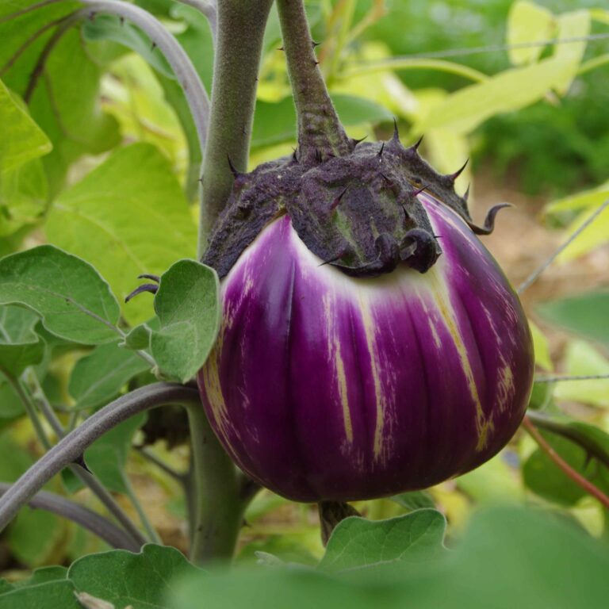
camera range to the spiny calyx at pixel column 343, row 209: 15 in
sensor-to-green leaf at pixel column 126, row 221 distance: 23 in
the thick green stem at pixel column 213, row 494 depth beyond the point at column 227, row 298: 4 in
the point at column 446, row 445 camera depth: 15 in
